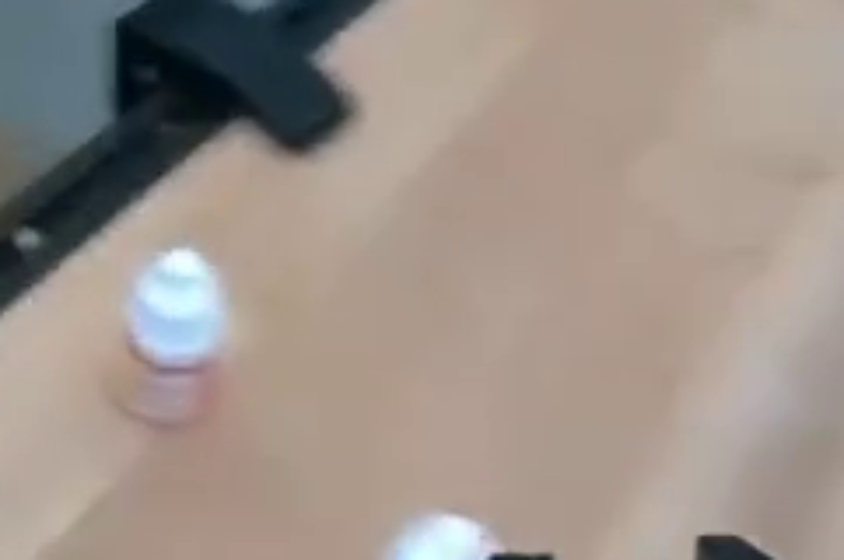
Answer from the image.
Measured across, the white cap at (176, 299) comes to 0.02 meters.
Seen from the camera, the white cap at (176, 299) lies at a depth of 0.21 meters.
